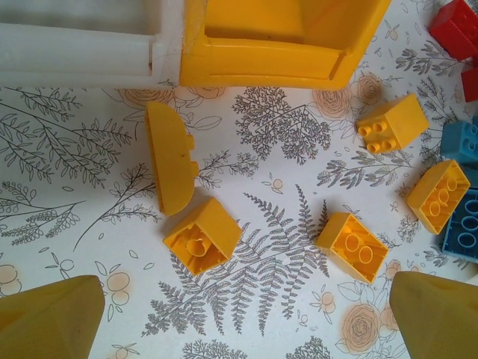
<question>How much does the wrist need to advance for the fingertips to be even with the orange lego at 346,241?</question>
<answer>Projected onto the approach axis, the distance from the fingertips to the orange lego at 346,241 comes to 0.103 metres.</answer>
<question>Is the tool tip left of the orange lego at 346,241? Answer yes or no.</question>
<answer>yes</answer>
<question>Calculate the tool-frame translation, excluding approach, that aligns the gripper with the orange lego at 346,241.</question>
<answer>The in-plane displacement from the gripper axis to the orange lego at 346,241 amounts to 0.075 metres to the right and 0.062 metres down.</answer>
